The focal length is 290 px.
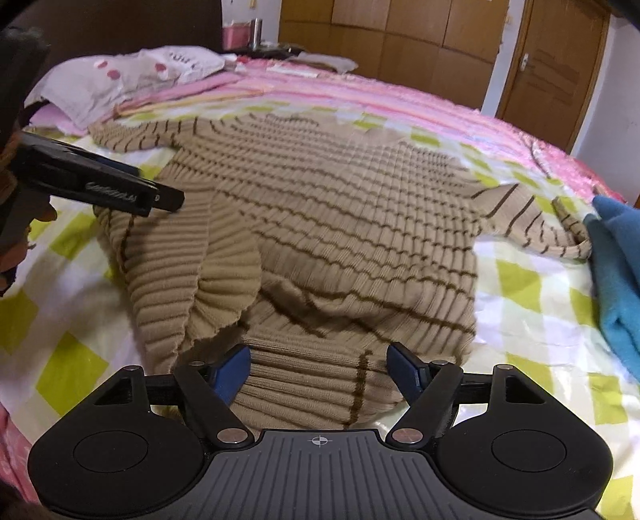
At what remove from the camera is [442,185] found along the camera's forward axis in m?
0.345

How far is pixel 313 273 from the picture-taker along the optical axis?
211mm

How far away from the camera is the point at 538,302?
0.782ft

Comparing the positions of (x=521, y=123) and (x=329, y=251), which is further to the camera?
(x=521, y=123)

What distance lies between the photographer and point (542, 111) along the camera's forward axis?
1.902 metres

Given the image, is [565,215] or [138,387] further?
[565,215]

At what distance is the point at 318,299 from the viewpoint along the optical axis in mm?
192

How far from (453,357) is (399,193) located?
209mm

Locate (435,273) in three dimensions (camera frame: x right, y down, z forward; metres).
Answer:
(0.095, -0.002, 0.236)

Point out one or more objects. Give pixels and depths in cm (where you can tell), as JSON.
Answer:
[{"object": "blue folded garment", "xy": [616, 280]}, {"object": "striped sweater", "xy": [340, 224], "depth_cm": 26.6}, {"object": "bed", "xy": [532, 296], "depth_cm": 24.2}]

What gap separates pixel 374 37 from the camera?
5.442 feet

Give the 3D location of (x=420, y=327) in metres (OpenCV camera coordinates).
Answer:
(0.065, 0.034, 0.187)

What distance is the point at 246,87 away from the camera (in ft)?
2.529

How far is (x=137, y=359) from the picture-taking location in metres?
0.166

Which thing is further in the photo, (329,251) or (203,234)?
(329,251)

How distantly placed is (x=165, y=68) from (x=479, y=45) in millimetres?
2096

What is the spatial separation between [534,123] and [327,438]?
3.172 meters

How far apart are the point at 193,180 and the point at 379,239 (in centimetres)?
20.7
